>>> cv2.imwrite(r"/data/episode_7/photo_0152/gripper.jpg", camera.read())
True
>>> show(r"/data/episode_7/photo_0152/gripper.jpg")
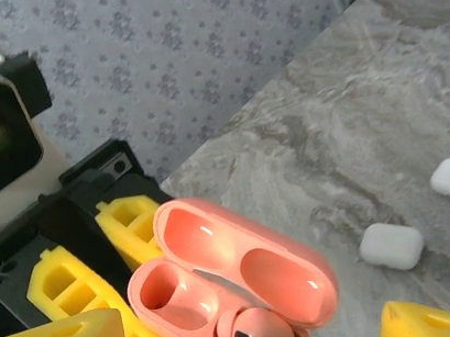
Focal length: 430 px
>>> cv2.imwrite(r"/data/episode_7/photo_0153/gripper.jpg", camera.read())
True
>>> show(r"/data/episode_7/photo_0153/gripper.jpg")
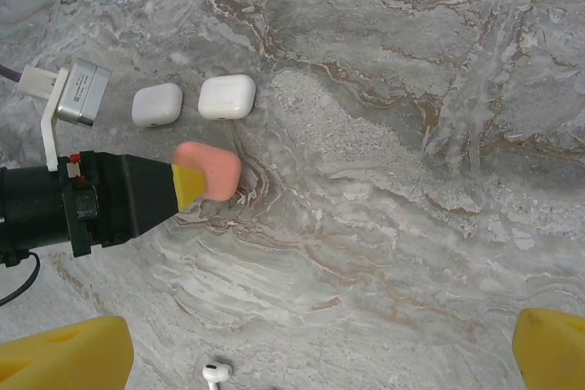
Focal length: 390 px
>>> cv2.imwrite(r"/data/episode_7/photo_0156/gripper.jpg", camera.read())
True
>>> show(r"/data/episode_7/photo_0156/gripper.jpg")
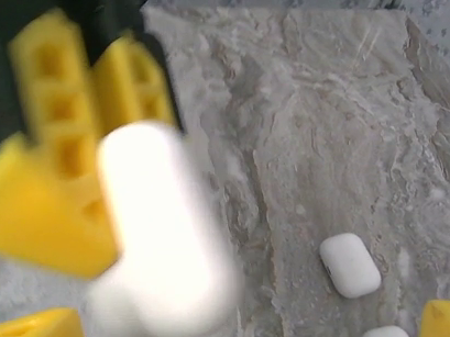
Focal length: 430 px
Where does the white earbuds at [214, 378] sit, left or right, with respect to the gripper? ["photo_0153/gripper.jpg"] left
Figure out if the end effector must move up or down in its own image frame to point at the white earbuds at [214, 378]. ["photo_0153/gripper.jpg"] down
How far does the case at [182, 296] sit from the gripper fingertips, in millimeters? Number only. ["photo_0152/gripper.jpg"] 47
